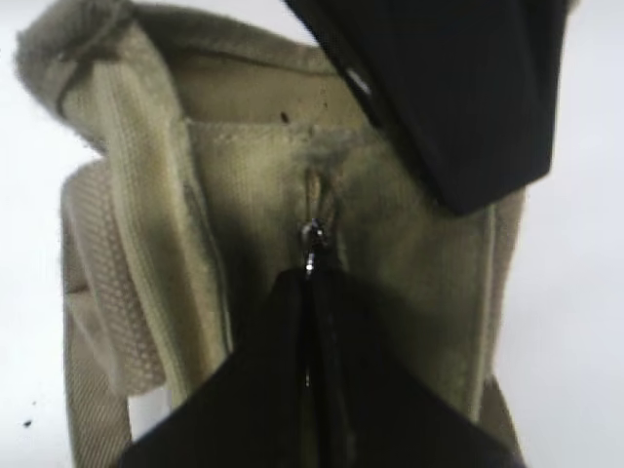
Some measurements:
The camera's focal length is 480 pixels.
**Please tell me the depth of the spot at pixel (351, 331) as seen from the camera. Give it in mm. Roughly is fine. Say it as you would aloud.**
ninety millimetres

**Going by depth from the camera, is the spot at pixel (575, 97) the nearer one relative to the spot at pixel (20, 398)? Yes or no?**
no

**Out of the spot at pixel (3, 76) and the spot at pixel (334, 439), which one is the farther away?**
the spot at pixel (3, 76)

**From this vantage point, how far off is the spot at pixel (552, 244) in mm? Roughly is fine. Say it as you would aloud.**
two hundred eighty-three millimetres

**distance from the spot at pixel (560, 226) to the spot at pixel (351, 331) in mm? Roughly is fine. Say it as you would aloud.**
two hundred forty millimetres

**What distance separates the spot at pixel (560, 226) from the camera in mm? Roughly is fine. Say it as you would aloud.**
two hundred eighty-five millimetres

